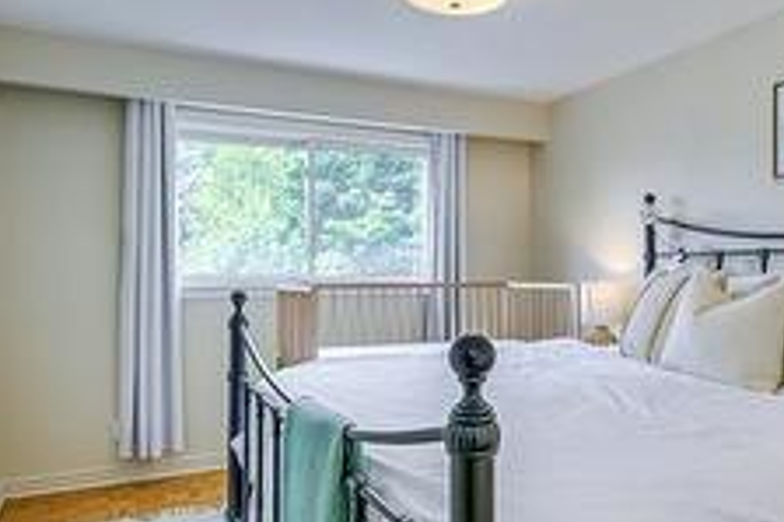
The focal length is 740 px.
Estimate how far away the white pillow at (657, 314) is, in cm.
307.8
